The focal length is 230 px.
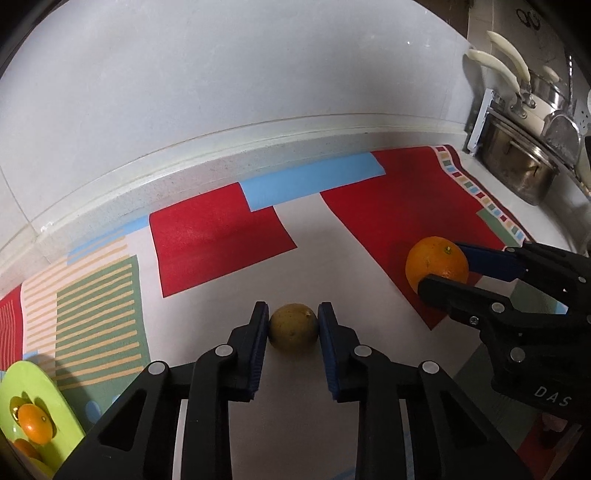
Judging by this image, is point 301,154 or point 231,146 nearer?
point 231,146

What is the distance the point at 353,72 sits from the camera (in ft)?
0.597

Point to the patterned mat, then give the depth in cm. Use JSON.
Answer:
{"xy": [221, 229], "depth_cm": 17.4}

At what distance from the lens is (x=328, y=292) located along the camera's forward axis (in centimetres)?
14.8

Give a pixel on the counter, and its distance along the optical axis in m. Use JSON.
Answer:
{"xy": [206, 180], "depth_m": 0.187}

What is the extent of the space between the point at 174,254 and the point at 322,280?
112mm

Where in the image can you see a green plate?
(55, 402)

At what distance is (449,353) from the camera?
0.377 ft

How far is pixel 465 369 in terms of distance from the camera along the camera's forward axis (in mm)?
105

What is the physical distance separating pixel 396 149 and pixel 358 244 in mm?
173

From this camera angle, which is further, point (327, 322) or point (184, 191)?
point (184, 191)

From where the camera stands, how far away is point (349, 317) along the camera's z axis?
0.446 ft

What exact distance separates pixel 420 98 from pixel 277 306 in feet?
1.128

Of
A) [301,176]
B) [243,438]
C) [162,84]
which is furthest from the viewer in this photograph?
[301,176]

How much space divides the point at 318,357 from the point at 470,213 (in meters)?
0.243

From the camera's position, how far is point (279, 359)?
118 millimetres

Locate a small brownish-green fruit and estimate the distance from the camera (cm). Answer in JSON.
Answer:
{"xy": [293, 326], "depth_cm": 10.4}

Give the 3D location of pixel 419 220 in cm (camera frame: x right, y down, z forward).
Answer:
(12.1, -2.9, 19.2)

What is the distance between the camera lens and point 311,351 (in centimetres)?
12.2

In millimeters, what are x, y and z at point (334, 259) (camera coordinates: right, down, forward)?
(31, 6, 165)

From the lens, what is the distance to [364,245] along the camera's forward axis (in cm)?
17.4
